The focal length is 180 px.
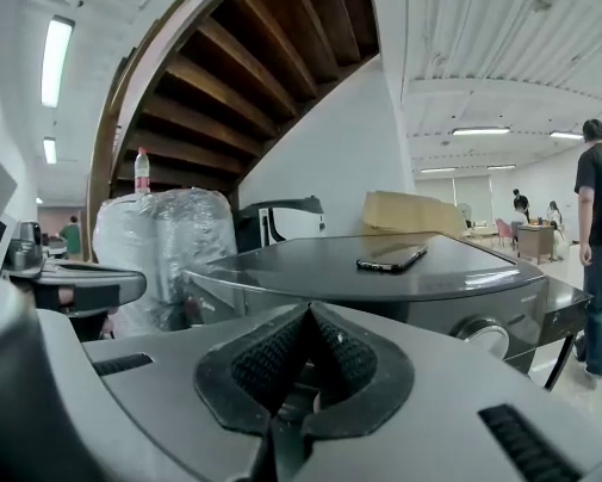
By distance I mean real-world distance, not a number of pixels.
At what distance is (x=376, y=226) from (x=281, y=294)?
2.488 feet

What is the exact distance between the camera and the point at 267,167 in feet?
5.52

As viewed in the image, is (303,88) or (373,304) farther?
(303,88)

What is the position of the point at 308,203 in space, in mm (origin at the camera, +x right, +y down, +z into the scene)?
(50, -262, 1238)

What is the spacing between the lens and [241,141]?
1.41m

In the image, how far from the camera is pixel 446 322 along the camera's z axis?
14.2 cm

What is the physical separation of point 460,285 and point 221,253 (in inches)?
31.00

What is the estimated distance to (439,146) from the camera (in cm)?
266.4

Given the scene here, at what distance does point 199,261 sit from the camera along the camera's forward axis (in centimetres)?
64.2

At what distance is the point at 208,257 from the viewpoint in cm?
68.1

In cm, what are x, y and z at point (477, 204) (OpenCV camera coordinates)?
(430.3, -75.4, 323.5)

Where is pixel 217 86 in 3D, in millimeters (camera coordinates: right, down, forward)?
(-557, -974, 858)

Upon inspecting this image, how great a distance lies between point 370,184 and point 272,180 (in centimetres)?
92.4

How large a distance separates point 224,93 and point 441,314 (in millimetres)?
1459

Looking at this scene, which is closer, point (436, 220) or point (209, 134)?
point (436, 220)

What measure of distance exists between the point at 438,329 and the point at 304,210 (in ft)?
3.59

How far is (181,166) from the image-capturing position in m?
1.30

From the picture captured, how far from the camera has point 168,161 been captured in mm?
1147

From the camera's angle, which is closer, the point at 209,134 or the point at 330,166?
the point at 209,134

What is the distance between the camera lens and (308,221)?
120.6 cm

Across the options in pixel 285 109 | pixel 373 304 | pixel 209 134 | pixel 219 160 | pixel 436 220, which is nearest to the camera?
pixel 373 304

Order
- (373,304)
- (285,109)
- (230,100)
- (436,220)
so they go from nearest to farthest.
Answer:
(373,304), (436,220), (230,100), (285,109)

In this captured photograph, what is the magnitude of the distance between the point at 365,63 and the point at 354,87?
266 mm
